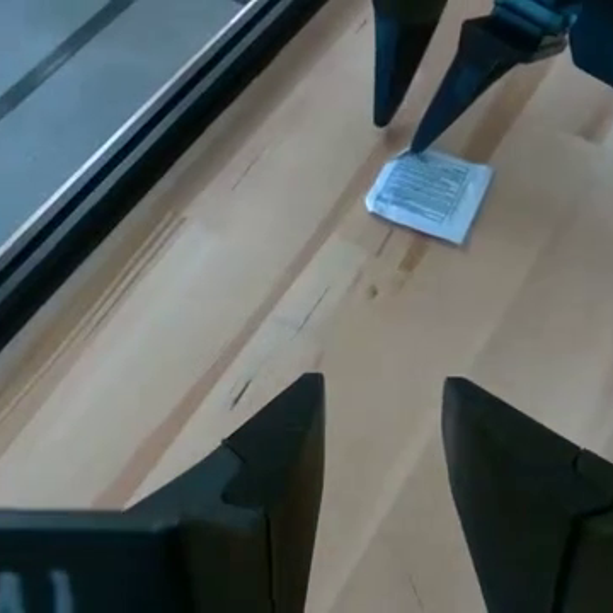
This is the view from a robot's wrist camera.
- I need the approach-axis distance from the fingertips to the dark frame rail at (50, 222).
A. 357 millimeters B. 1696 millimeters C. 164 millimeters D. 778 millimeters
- C
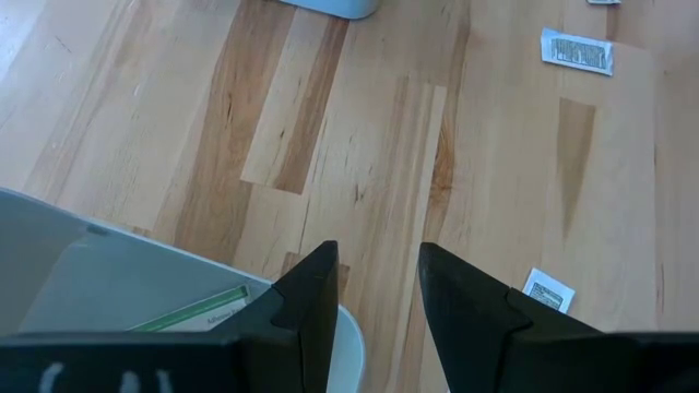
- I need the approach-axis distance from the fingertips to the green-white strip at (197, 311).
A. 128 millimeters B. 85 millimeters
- B
